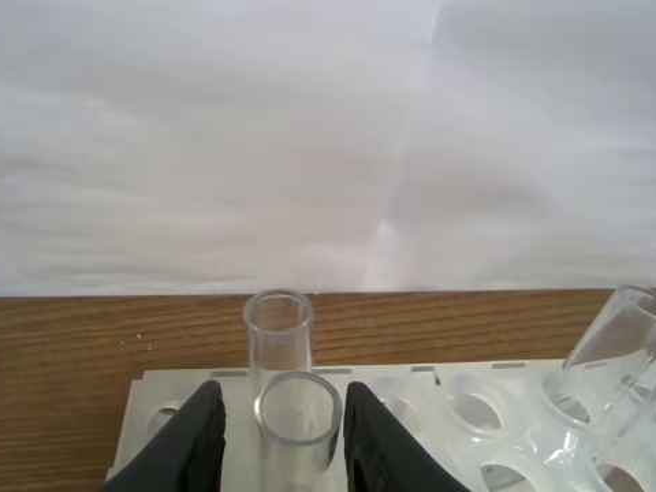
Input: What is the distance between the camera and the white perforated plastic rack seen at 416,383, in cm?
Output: Roughly 14.2 centimetres
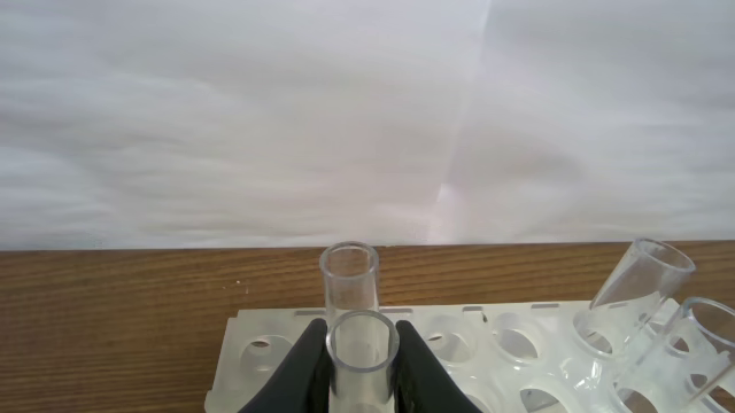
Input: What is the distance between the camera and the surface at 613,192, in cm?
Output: Roughly 30.5 centimetres
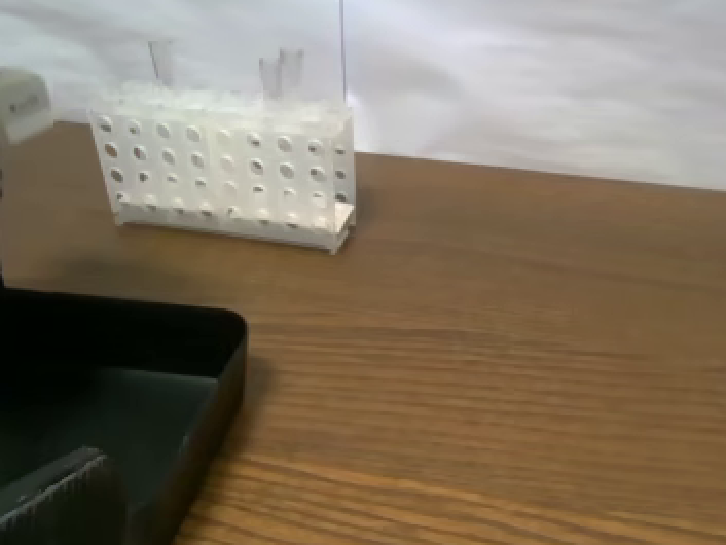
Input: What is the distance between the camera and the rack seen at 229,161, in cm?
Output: Roughly 48.9 centimetres
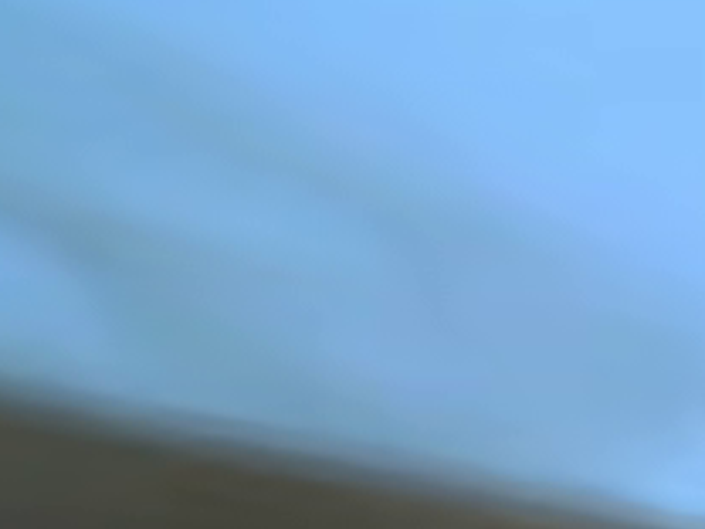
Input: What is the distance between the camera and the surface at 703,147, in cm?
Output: Roughly 35.7 centimetres
